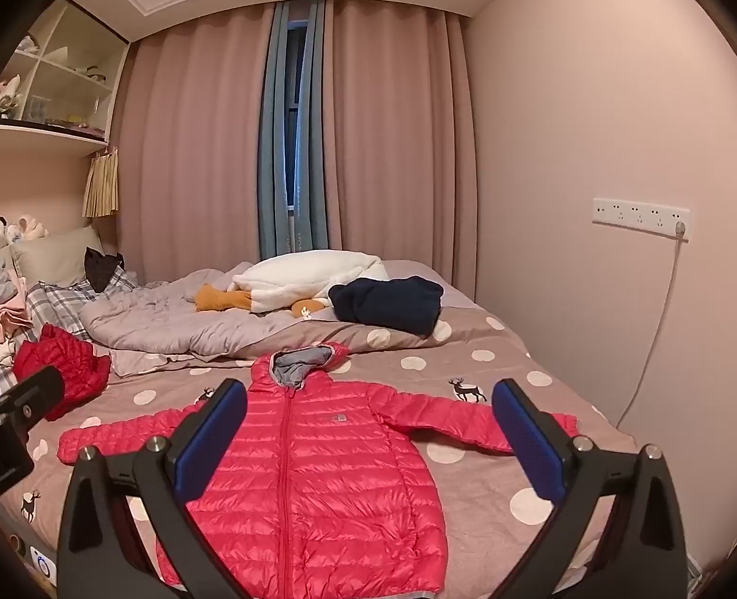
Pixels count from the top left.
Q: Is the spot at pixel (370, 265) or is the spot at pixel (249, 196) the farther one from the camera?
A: The spot at pixel (249, 196).
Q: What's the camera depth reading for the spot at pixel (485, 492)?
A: Approx. 0.34 meters.
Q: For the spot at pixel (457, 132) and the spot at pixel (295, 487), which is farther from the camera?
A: The spot at pixel (457, 132).
